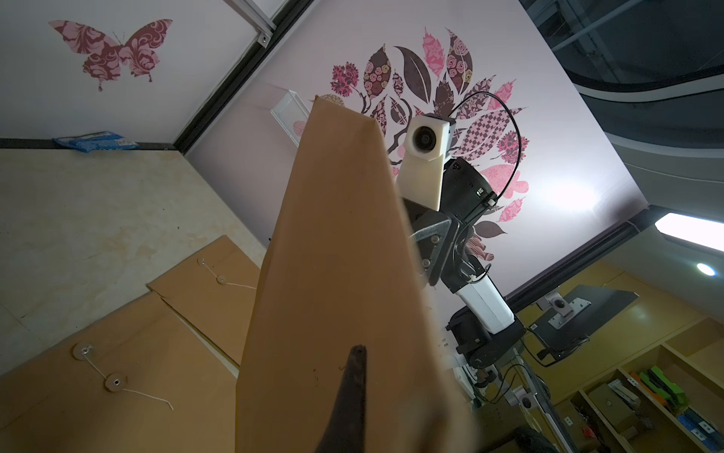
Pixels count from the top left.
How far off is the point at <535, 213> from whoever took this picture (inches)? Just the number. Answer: 29.2
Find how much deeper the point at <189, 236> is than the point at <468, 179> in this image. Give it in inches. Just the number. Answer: 11.1
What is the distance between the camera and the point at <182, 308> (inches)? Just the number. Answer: 18.4
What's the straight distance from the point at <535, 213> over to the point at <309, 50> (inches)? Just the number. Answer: 30.9
